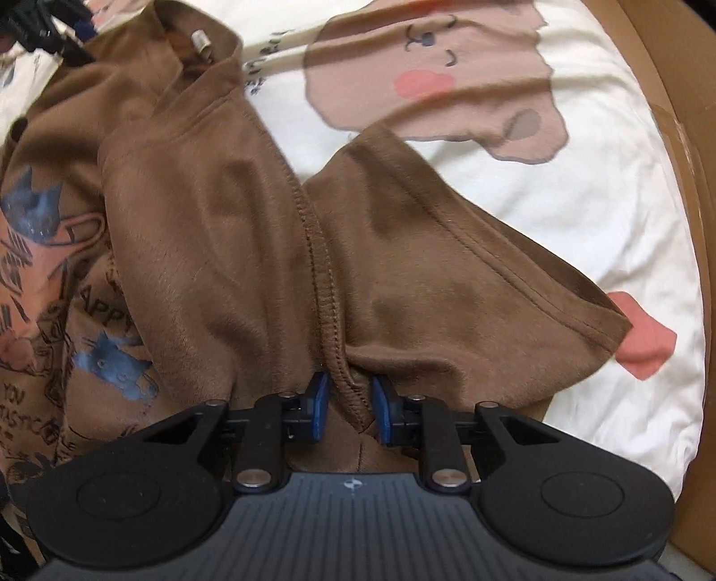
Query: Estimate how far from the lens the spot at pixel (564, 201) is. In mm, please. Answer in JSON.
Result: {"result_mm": 175}
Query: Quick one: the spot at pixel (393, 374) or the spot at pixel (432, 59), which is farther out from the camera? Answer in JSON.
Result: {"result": "spot at pixel (432, 59)"}
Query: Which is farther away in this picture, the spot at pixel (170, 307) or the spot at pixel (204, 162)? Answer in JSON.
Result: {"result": "spot at pixel (204, 162)"}
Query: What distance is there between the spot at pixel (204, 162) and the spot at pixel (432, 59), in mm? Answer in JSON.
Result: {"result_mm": 162}
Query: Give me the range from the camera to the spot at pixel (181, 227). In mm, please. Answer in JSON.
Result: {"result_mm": 119}
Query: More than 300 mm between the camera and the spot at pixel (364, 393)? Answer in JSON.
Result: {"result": false}
